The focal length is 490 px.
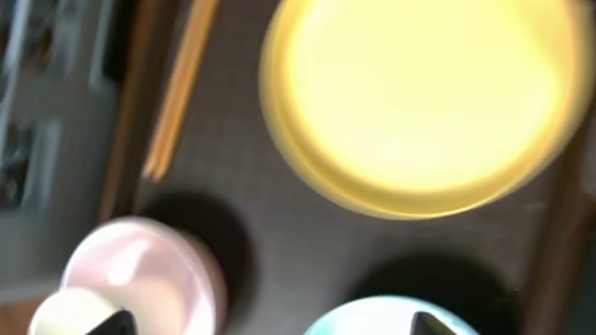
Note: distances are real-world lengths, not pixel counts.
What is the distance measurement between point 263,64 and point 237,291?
164mm

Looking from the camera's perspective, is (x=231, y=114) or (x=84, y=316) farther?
(x=231, y=114)

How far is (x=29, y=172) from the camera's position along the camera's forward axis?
1.048ft

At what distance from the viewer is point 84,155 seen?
0.359 meters

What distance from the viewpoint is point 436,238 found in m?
0.316

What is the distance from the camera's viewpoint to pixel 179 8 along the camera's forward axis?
0.366 m

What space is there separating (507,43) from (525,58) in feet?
0.045

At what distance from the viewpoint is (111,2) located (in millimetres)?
354

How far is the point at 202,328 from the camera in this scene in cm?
32.3

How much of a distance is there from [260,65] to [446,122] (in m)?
0.132

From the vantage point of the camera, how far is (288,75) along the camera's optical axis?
33.1cm

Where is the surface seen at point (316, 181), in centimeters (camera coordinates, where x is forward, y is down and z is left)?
(32.4, 0.9, -1.1)

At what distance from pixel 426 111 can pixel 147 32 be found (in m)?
0.215

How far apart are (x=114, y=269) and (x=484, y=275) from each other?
25.3cm

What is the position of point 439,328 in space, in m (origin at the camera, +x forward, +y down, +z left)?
(0.085, 0.027, -0.024)

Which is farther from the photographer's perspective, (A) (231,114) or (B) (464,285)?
(A) (231,114)

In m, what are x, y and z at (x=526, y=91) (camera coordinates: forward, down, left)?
(0.297, -0.044, -0.134)

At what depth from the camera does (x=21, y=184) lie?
31.5cm

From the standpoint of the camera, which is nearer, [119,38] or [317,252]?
[317,252]

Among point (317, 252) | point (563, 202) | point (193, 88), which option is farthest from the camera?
point (193, 88)

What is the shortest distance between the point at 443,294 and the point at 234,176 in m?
0.161

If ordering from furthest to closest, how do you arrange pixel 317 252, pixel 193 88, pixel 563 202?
pixel 193 88 > pixel 317 252 > pixel 563 202

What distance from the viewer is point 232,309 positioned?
1.160ft
